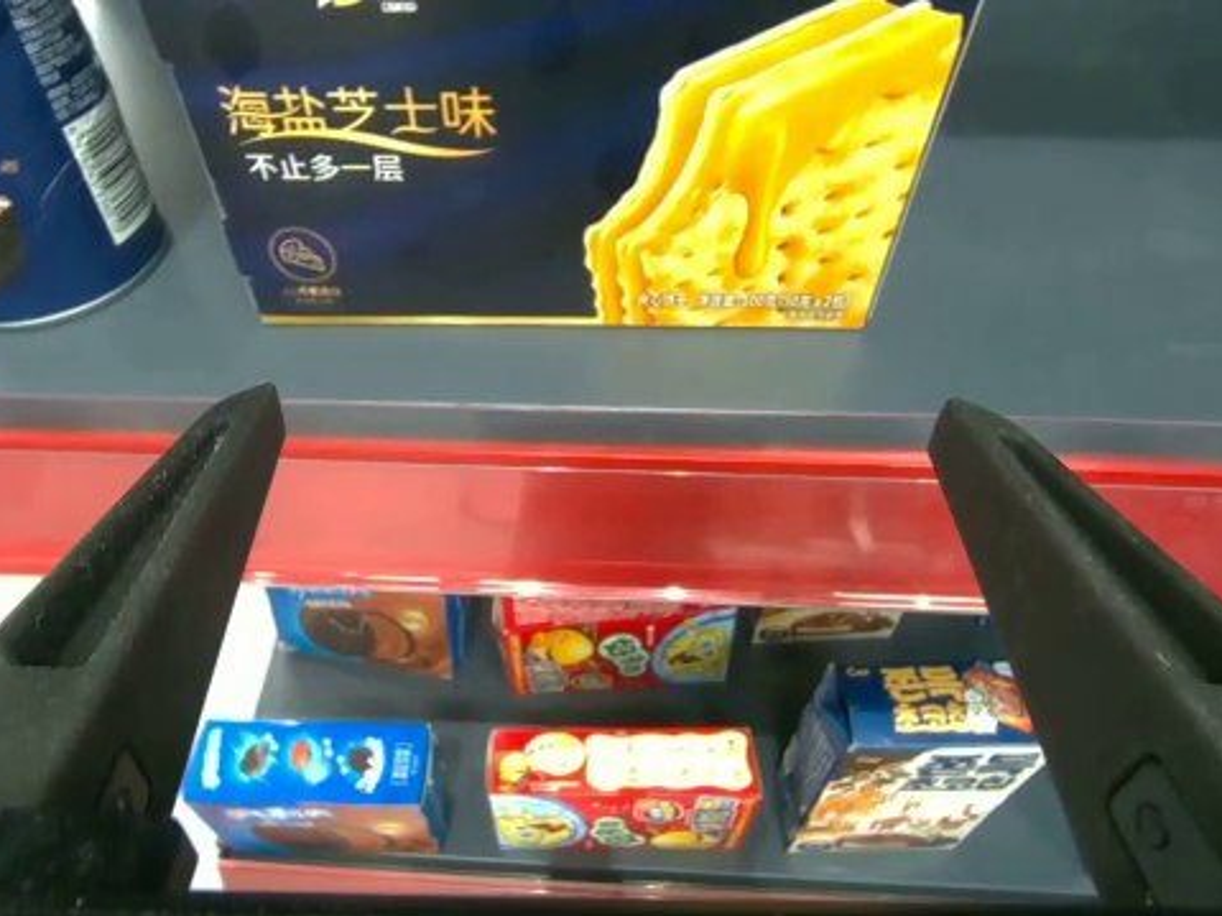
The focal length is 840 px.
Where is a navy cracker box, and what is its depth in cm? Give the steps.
Position in the image: (516, 162)
Edges: (207, 164), (919, 164)
Apparent size = 919 - 207 = 712 px
True size ≈ 15.5 cm
Depth = focal length * true size / apparent size = 840 * 15.5 / 712 = 18.3 cm
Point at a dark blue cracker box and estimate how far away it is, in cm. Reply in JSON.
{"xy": [299, 787], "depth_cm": 45.7}
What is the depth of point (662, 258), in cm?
19.8
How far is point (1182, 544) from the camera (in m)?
0.19
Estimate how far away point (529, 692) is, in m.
0.56
